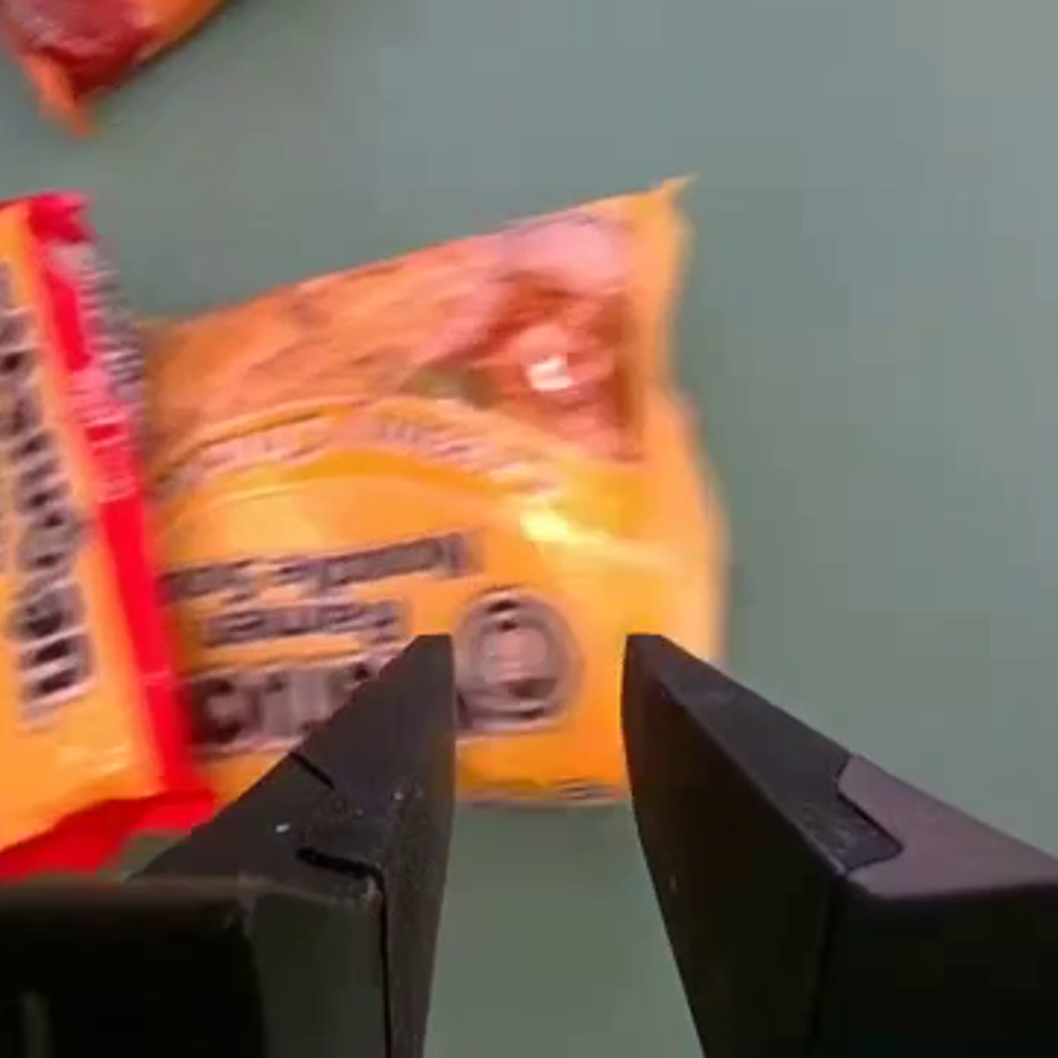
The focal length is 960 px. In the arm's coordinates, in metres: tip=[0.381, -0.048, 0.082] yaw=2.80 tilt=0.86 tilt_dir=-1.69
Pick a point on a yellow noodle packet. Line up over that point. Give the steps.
Yellow noodle packet: at (448, 559)
Going straight down, the gripper lands at: (617, 779)
Offset right in the picture ≈ -0.026 m
Offset up in the picture ≈ 0.037 m
Picture right, in the arm's axes = (cos(yaw), sin(yaw)) = (cos(2.80), sin(2.80)) = (-0.942, 0.335)
Picture up, in the arm's axes = (-sin(yaw), cos(yaw)) = (-0.335, -0.942)
Move = offset right × picture right + offset up × picture up = -0.026 × (-0.942, 0.335) + 0.037 × (-0.335, -0.942) = (0.012, -0.044) m
Goal = tip + move = (0.381, -0.048) + (0.012, -0.044) = (0.393, -0.092) m
Length of the move = √(0.012² + (-0.044)²) = 0.046 m
Lined up already (within 0.02 m)? 0.046 ≥ 0.02, so no
